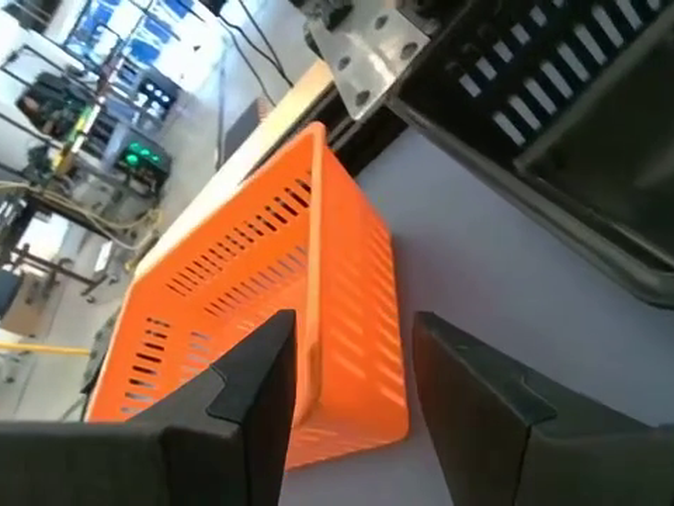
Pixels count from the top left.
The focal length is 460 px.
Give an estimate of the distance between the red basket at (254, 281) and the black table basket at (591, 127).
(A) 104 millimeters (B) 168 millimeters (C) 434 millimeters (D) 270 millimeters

B

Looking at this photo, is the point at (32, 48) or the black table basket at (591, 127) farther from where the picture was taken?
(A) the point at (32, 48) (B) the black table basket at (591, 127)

A

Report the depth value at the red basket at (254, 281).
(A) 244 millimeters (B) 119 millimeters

A

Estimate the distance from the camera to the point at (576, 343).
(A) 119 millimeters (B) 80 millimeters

A

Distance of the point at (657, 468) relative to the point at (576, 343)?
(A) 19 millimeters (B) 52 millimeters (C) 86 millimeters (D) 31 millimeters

C

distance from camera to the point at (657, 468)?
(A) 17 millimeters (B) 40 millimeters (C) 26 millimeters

B

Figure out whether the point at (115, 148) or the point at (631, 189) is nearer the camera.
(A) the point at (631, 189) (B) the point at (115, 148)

A

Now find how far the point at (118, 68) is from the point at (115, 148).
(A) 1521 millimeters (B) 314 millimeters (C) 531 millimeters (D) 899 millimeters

D

